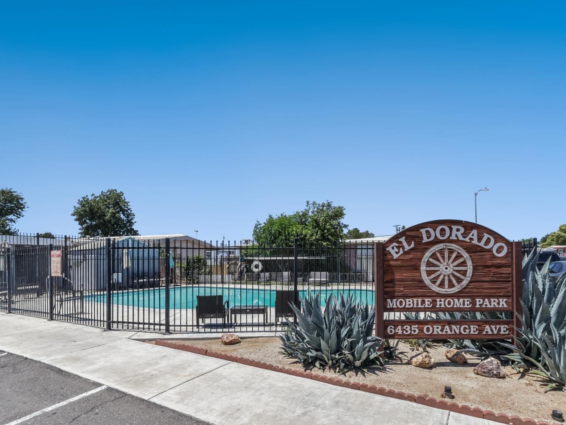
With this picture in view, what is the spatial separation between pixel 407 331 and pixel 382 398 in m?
2.05

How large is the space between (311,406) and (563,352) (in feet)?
12.3

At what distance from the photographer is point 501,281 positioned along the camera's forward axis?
7.27m

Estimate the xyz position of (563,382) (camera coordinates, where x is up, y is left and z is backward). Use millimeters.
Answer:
(-2535, -4186, -5634)

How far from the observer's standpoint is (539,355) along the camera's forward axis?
660cm

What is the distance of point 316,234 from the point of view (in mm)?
29873

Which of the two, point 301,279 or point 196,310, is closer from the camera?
point 196,310

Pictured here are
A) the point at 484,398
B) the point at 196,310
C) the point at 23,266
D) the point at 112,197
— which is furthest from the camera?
the point at 112,197

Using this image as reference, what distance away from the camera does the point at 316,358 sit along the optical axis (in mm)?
7054

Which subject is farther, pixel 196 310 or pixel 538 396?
pixel 196 310

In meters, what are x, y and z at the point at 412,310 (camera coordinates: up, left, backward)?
(-1.86, -2.48, -7.29)

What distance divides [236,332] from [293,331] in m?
2.62

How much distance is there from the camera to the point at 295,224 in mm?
31170

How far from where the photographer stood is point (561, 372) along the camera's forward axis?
5.61 meters

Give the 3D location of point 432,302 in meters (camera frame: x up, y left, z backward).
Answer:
(-1.73, -2.87, -7.31)

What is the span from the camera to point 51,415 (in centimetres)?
524

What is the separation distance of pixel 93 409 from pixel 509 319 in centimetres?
713

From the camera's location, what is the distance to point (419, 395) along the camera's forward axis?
18.0 ft

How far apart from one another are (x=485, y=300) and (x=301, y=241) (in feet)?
74.9

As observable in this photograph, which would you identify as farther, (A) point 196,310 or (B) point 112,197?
(B) point 112,197

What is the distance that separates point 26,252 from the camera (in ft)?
43.8

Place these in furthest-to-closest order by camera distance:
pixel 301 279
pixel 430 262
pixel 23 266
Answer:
pixel 301 279 > pixel 23 266 > pixel 430 262

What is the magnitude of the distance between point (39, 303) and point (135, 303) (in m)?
4.70
